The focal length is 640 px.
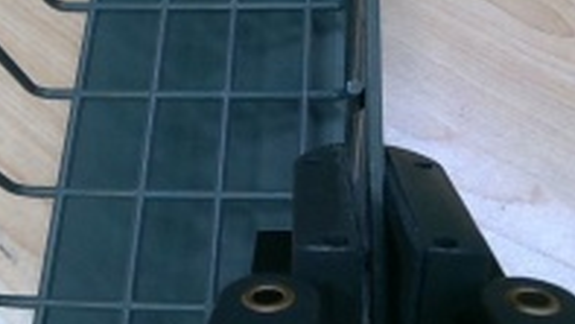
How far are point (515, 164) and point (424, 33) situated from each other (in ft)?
0.183

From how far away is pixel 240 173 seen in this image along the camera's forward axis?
0.619 feet

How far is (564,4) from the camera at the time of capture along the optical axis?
221mm

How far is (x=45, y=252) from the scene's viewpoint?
0.182m

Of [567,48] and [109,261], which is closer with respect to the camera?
[109,261]

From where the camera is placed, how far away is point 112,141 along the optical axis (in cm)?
19.6

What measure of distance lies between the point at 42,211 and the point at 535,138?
16.1 centimetres

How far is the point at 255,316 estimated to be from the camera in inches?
2.71

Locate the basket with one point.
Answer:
(173, 77)

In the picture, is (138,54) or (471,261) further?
(138,54)

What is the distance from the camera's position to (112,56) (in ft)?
0.689

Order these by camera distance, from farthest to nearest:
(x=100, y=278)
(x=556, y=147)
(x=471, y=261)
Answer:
(x=556, y=147)
(x=100, y=278)
(x=471, y=261)

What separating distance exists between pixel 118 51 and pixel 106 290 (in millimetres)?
79

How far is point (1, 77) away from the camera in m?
0.225

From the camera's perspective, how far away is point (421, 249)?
0.249 ft

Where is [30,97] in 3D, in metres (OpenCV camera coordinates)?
(-0.088, -0.022, 0.222)

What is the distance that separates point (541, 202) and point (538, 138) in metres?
0.022

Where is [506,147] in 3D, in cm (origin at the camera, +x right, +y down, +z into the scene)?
(7.1, -0.5, 20.3)
